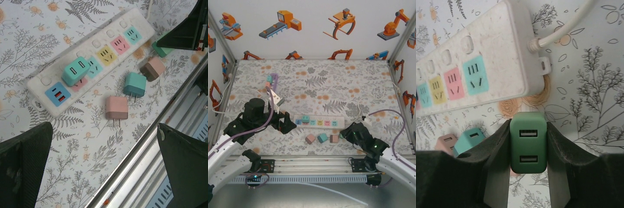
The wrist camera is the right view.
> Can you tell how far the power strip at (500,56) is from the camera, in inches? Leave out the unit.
5.7
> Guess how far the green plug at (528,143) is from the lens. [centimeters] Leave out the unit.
12.0
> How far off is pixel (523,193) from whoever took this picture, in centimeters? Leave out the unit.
20.5
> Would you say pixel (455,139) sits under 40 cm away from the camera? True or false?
true
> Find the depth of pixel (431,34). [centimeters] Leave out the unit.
26.7
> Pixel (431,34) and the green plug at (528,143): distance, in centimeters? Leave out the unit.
24.4
